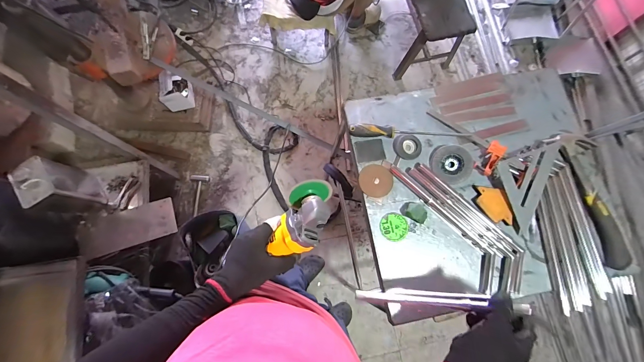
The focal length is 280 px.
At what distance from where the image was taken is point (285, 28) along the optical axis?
1.622 m

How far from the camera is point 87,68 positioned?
1221 mm

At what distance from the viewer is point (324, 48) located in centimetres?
182.0

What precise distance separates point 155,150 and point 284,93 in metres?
0.835

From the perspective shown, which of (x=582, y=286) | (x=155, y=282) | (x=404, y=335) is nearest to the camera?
(x=582, y=286)

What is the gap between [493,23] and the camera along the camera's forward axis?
189.4 cm

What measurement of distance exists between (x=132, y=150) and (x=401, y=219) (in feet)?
3.603

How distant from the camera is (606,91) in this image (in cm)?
189.8

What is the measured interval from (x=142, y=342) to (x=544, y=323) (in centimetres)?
202.4

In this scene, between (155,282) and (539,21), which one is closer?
(155,282)

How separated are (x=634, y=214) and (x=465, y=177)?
1.682m

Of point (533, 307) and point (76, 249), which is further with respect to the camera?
point (533, 307)

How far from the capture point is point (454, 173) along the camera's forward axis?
2.271 ft

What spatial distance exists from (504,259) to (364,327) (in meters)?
0.954

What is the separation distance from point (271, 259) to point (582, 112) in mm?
2174

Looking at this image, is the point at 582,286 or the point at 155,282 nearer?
the point at 582,286

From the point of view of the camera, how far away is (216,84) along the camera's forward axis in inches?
68.12

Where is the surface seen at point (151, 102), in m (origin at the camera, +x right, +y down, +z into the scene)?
(-0.969, -0.444, 1.569)

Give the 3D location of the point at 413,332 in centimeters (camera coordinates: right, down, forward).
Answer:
(49.2, 81.6, 148.4)

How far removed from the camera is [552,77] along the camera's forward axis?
743 millimetres

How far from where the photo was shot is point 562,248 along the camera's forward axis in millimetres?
644

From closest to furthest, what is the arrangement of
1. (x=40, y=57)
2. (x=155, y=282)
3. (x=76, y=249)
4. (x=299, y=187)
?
1. (x=299, y=187)
2. (x=76, y=249)
3. (x=155, y=282)
4. (x=40, y=57)

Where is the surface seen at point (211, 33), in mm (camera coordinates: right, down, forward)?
(-722, -967, 1812)
